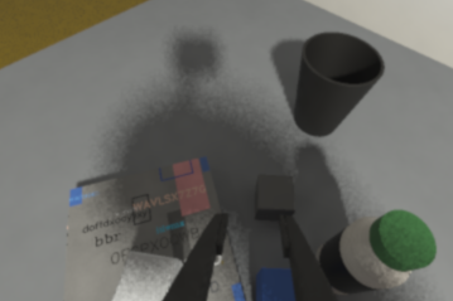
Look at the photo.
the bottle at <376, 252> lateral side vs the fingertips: right
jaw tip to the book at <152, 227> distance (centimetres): 12.1
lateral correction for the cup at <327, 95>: right
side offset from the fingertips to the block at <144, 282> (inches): 2.8 to the left
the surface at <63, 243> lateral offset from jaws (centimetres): 16.2 to the left
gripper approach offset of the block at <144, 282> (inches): 0.5
